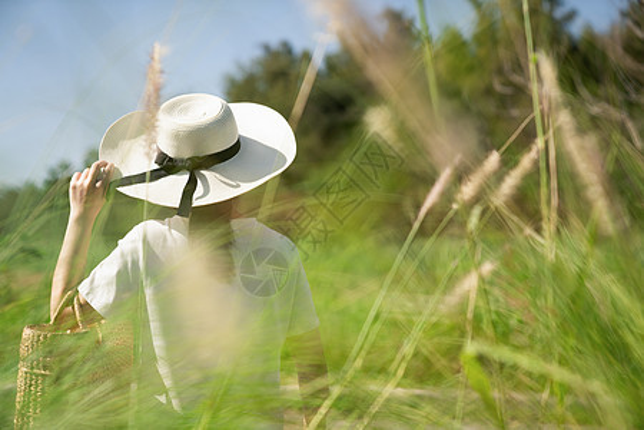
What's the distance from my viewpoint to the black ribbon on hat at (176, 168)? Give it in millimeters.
2002 millimeters
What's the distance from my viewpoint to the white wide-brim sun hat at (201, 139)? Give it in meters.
2.011 meters
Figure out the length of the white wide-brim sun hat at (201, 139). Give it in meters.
0.410 meters
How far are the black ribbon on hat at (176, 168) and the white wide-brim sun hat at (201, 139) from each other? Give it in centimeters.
7.8 centimeters
